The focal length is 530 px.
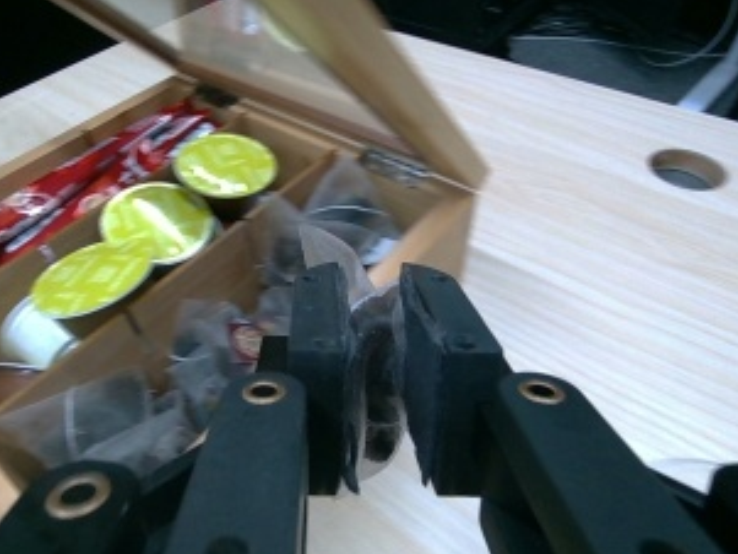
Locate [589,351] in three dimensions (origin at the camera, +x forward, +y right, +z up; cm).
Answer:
(29.2, 11.6, -3.9)

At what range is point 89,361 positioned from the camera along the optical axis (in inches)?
8.03

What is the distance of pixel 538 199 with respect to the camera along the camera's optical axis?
37.7 cm

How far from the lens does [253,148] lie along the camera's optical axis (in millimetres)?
294

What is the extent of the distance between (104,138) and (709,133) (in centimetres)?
44.2

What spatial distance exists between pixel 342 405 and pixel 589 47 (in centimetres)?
218.7

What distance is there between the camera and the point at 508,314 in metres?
0.308

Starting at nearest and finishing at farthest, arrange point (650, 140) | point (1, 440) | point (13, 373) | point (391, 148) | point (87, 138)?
point (1, 440)
point (13, 373)
point (391, 148)
point (87, 138)
point (650, 140)

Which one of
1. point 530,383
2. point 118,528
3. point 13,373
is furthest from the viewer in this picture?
point 13,373

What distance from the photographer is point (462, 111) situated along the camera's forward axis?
456mm

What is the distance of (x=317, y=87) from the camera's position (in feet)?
0.849

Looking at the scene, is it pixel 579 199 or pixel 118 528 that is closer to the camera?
pixel 118 528

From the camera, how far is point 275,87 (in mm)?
286

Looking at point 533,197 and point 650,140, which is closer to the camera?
point 533,197

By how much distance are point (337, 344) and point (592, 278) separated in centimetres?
28.4

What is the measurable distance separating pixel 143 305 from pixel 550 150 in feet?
1.064

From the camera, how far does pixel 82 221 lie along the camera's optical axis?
25.1cm

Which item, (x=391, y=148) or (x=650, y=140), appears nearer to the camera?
(x=391, y=148)

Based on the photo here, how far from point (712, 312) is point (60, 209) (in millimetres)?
358

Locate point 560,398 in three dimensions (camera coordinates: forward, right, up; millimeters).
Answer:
(72, 25, -16)

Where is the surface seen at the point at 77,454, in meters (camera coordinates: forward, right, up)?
(0.188, -0.108, -0.066)

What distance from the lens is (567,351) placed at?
0.957ft

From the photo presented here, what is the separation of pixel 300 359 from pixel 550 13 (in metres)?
2.405
